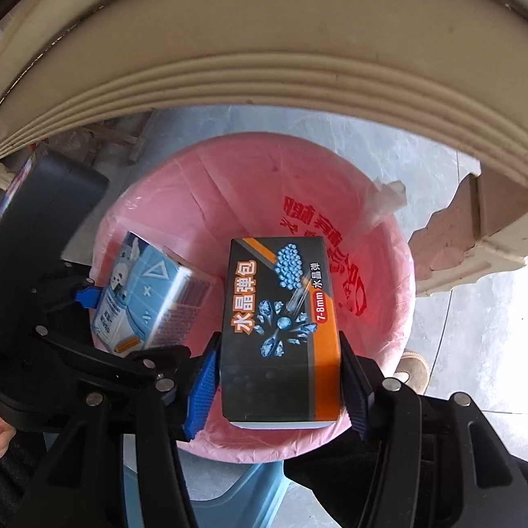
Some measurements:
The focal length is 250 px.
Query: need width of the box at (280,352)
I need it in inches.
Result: Roughly 1.9 inches
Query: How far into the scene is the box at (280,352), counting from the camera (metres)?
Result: Roughly 0.098 metres
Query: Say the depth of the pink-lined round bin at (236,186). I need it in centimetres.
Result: Roughly 23.8 centimetres
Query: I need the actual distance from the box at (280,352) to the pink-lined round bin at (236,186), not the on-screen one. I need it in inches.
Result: Roughly 7.4 inches
